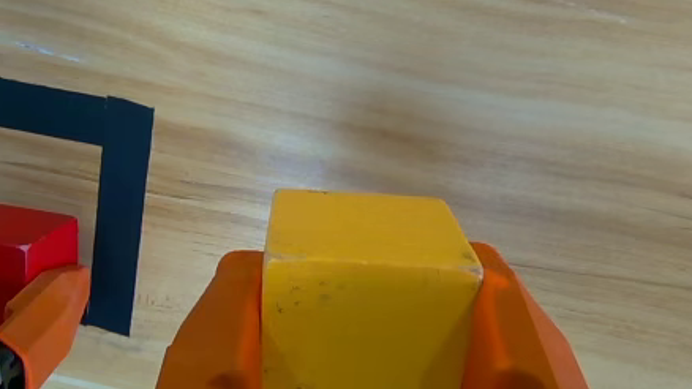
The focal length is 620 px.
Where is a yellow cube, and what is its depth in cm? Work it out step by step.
Location: (372, 277)
Edge pixels: (263, 301), (470, 312)
Size in pixels = √((470 − 263)² + (312 − 301)²) = 207 px
True size ≈ 4.1 cm
Depth = focal length × true size ÷ size in pixels = 620 × 4.1 ÷ 207 = 12.3 cm
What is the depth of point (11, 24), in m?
0.241
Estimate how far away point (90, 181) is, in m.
0.257
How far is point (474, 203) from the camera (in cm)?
24.5
